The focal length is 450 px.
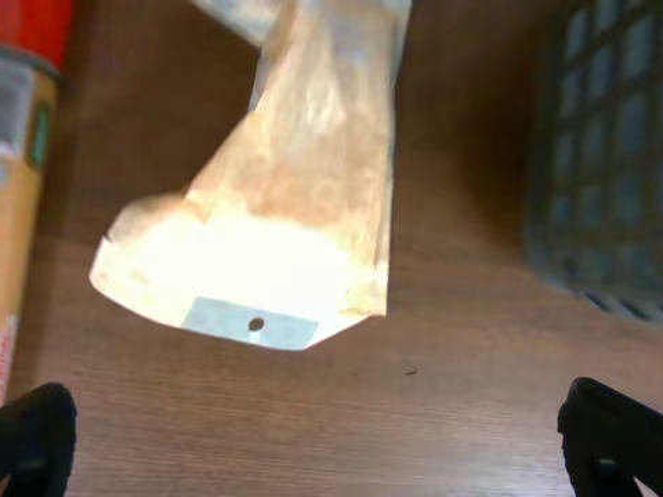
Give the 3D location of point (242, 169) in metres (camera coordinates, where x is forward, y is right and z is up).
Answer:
(0.188, -0.037, 0.033)

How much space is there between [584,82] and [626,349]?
18.0cm

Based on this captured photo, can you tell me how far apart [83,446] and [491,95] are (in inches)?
11.30

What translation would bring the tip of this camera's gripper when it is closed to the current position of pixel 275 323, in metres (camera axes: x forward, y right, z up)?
(0.128, -0.028, -0.003)

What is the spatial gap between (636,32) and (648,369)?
21.9 centimetres

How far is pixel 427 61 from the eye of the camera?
28.1 cm

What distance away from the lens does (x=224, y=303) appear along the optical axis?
205mm

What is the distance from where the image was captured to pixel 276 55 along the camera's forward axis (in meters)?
0.19

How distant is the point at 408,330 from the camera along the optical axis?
0.27 m

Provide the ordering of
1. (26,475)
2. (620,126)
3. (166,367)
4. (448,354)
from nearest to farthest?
1. (26,475)
2. (620,126)
3. (166,367)
4. (448,354)

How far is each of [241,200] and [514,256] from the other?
7.22 inches

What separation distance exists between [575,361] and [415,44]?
22.7 centimetres

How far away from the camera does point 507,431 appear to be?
0.894ft

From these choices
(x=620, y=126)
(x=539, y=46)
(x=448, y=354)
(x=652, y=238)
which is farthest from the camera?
(x=539, y=46)

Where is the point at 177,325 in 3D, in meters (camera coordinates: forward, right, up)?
(0.204, -0.070, -0.035)

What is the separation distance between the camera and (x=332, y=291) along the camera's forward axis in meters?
0.23

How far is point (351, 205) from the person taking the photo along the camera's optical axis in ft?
0.72

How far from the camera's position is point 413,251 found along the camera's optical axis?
269mm

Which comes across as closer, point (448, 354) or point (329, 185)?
point (329, 185)

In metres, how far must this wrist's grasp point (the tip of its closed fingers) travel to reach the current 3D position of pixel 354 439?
0.17

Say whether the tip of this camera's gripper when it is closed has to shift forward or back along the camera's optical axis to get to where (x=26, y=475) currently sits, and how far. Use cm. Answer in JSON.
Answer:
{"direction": "back", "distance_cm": 2.1}

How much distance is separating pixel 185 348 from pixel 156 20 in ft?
0.60

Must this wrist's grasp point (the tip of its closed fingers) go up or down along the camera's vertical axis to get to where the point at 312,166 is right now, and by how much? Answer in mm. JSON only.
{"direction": "up", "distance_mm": 73}

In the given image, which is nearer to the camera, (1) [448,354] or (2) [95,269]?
(2) [95,269]

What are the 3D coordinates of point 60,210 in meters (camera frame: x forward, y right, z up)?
(0.232, -0.140, 0.020)

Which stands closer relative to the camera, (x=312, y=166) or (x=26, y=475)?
(x=26, y=475)

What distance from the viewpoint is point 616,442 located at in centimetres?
7.6
